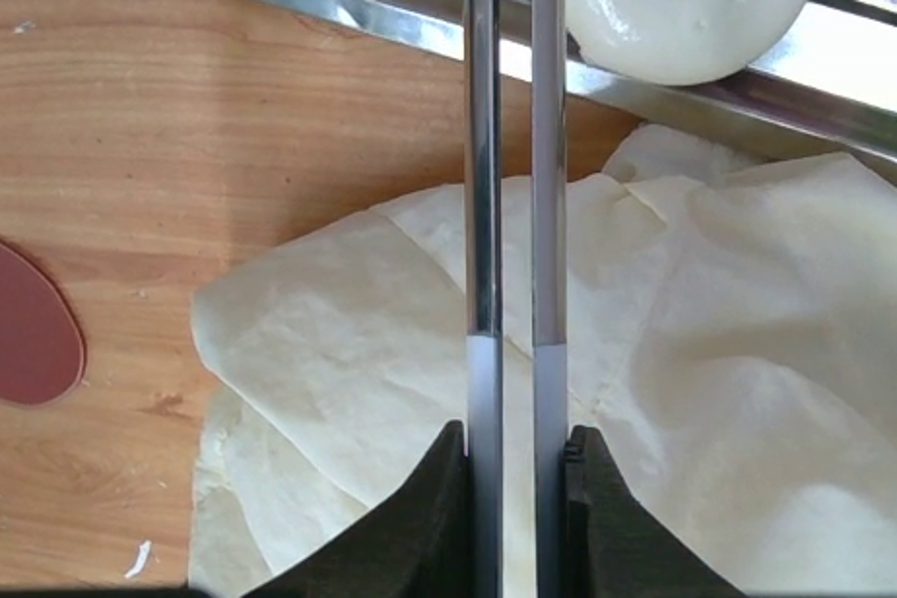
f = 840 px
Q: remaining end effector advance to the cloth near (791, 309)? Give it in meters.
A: 0.068 meters.
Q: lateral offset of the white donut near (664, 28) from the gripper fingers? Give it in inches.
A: 1.2 inches right.
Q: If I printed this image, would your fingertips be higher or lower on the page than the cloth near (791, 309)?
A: Lower.
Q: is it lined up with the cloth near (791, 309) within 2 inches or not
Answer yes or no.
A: No.
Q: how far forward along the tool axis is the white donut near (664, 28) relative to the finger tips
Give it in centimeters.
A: 10.2 centimeters.
